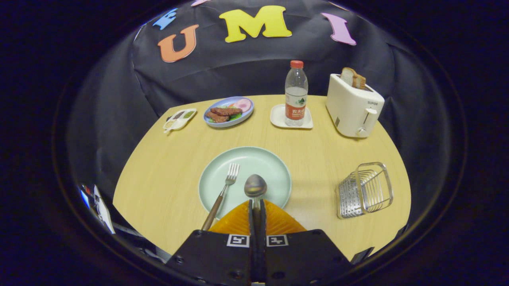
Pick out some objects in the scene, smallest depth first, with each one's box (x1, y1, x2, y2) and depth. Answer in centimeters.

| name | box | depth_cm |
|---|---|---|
| white toaster | [326, 74, 385, 137] | 25.1 |
| plastic water bottle | [285, 60, 308, 126] | 26.8 |
| fork with wooden handle | [201, 163, 240, 231] | 30.6 |
| light green plate | [198, 147, 291, 219] | 31.5 |
| brown meat piece | [206, 112, 229, 123] | 43.0 |
| white divided dish | [270, 104, 313, 129] | 43.7 |
| brown meat piece | [210, 108, 242, 116] | 44.3 |
| white divided dish | [163, 108, 197, 133] | 48.8 |
| blue oval plate | [203, 97, 254, 128] | 52.9 |

